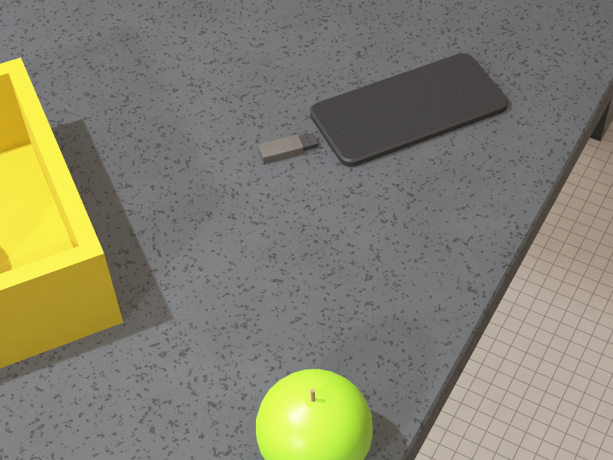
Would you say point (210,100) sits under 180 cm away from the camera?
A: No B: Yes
B: Yes
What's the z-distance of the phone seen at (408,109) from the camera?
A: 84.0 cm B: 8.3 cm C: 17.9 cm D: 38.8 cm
A: 84.0 cm
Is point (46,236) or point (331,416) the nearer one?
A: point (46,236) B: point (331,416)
B: point (331,416)
